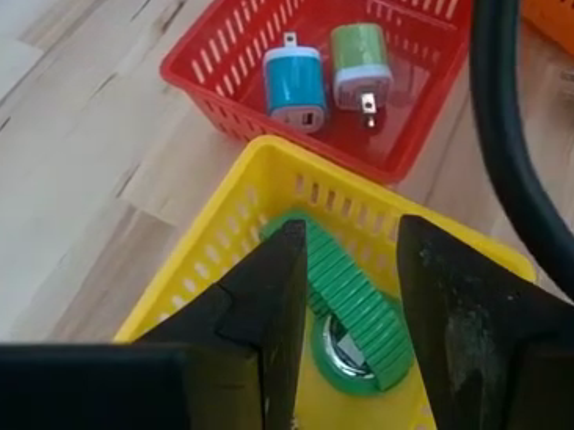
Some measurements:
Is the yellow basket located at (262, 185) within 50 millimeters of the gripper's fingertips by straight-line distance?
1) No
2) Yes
1)
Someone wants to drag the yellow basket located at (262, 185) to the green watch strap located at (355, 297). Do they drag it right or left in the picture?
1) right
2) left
1)
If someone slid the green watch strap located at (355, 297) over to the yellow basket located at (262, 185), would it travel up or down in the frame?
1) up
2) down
1)
